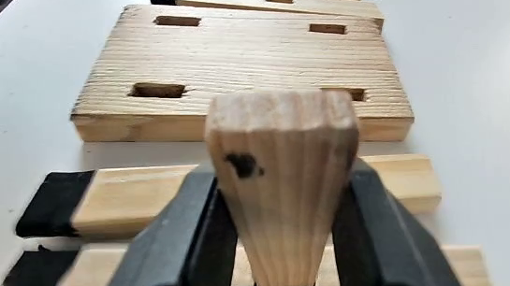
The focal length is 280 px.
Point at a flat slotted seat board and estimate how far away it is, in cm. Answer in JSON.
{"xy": [243, 67], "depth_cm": 19.7}
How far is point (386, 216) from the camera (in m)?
0.064
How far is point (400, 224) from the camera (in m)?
0.062
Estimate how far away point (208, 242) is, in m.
0.062
